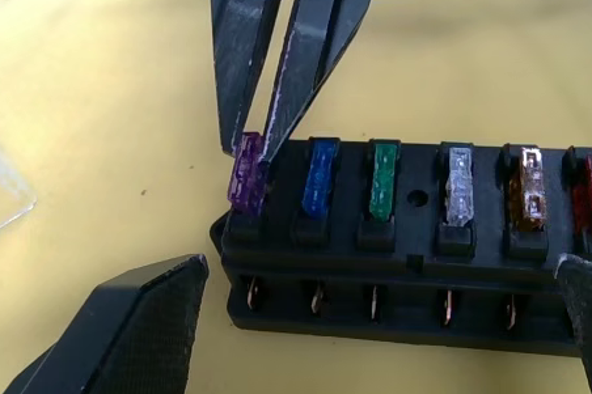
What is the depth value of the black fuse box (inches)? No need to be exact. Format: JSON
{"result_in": 4}
